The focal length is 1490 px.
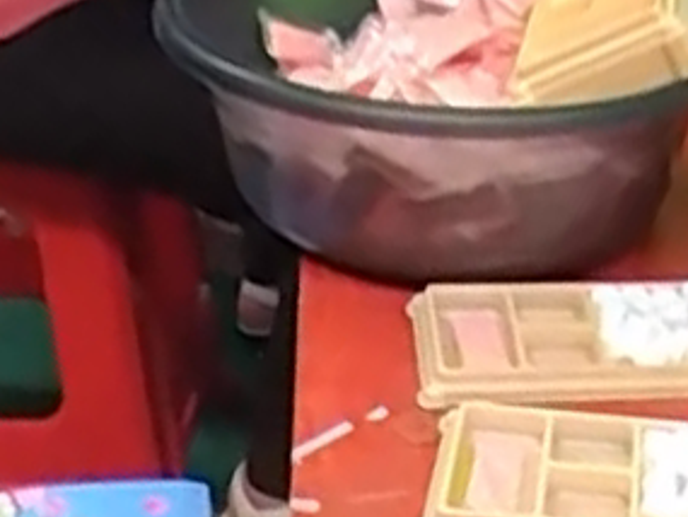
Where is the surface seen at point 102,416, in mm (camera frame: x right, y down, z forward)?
(-210, 140, 1359)

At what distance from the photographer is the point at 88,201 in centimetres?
132.2

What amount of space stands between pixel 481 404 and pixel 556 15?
8.85 inches

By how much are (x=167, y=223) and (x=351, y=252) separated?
89.9cm

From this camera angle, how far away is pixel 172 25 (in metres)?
0.657

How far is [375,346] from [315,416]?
0.060 metres

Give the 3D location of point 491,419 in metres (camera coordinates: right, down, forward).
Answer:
(0.056, 0.062, 0.570)

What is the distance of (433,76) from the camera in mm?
733

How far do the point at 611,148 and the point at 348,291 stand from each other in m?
0.131

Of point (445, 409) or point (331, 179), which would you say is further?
point (331, 179)

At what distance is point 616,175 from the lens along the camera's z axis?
25.69 inches

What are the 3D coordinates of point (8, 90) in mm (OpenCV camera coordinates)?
(-296, -149, 1415)

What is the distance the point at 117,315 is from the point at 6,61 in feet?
0.834

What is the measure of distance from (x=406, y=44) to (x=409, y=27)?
3.8 cm

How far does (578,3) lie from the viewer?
69.4 centimetres

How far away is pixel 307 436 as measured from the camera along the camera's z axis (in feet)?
1.883

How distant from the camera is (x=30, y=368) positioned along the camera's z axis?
5.745ft

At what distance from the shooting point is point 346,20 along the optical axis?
84.2 centimetres

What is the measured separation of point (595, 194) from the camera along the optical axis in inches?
25.95
